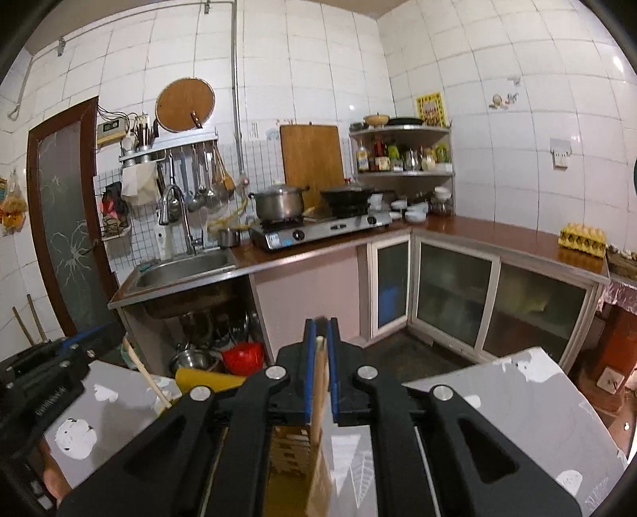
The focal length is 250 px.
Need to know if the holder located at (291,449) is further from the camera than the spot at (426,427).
yes
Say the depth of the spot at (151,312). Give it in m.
0.869 m
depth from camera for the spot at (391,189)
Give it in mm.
1862 mm
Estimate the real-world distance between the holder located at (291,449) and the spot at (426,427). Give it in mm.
168 mm
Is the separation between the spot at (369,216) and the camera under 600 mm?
no
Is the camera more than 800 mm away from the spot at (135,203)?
yes
